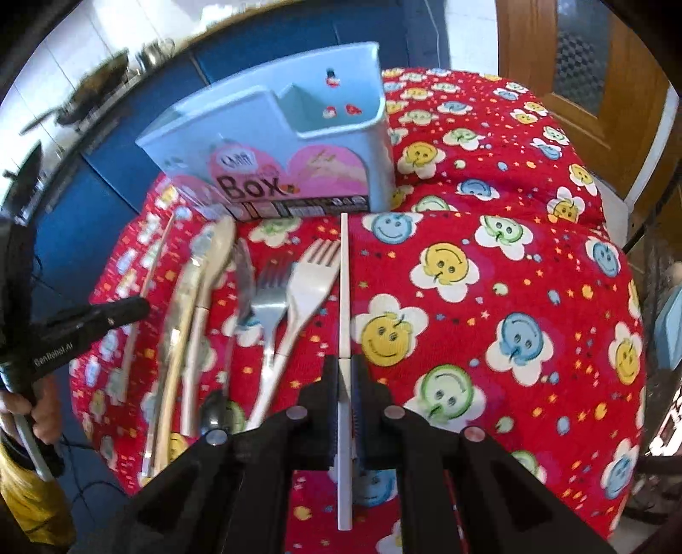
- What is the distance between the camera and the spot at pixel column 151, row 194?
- 30.6 centimeters
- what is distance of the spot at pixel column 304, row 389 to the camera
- 9.2 centimeters
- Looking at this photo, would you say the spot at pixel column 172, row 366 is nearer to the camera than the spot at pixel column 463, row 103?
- yes
